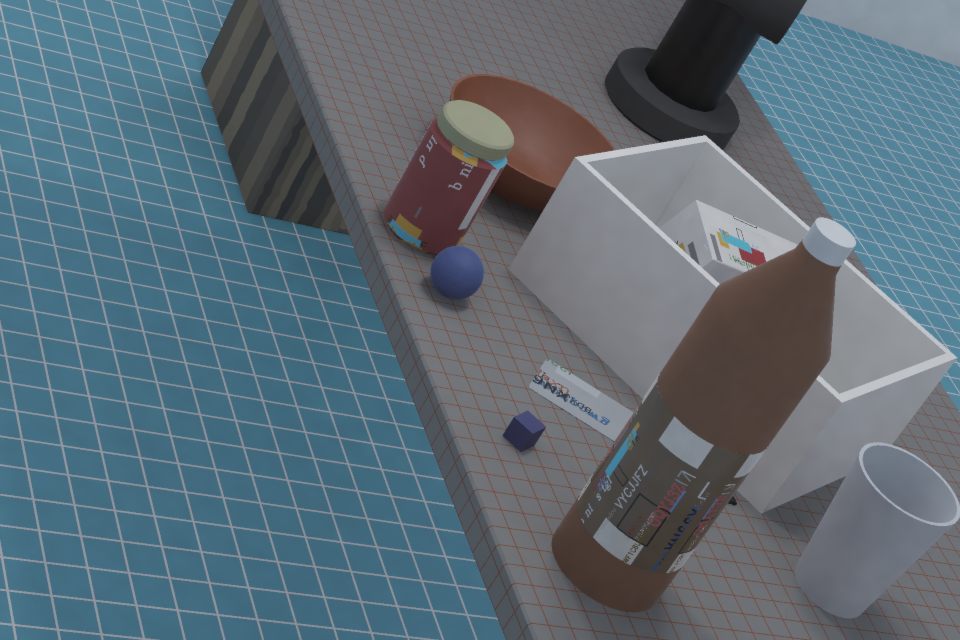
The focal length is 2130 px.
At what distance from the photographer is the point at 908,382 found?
1711mm

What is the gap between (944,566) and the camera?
1.739 m

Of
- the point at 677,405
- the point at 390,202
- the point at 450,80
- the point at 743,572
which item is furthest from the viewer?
the point at 450,80

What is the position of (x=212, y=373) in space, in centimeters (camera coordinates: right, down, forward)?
(-33.6, 6.7, 268.0)

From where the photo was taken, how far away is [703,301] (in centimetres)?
167.4

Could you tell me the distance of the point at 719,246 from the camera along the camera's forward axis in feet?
5.629

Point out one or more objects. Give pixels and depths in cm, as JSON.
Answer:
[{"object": "cup", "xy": [875, 529], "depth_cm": 155.5}, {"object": "block", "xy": [524, 431], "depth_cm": 157.6}]

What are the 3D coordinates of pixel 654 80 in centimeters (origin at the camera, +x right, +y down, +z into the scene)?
(17.5, -24.1, 214.1)

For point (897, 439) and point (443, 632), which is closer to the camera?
point (897, 439)

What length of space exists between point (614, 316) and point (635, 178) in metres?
0.152

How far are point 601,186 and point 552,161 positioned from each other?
0.796 feet

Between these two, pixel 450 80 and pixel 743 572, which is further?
pixel 450 80

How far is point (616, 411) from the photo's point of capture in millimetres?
1689

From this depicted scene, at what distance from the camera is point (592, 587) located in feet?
4.849

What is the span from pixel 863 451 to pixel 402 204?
1.386 feet

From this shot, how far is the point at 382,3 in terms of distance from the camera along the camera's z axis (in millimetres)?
2080

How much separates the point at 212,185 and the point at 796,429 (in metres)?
1.546

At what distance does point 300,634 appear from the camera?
7.799 ft
